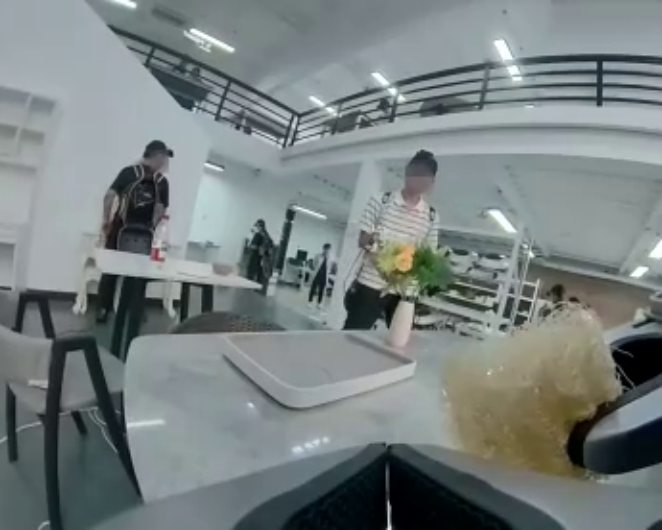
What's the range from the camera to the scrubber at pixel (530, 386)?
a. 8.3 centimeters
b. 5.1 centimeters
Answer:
a
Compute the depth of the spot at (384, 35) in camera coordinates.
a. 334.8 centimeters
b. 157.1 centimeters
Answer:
a
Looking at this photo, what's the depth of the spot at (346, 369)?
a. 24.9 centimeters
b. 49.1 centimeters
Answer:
b
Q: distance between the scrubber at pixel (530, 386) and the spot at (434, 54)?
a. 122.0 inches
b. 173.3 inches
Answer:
b
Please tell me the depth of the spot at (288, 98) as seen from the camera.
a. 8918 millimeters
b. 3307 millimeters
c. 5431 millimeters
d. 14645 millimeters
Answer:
c
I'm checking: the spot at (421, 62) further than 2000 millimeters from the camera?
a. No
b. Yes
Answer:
b
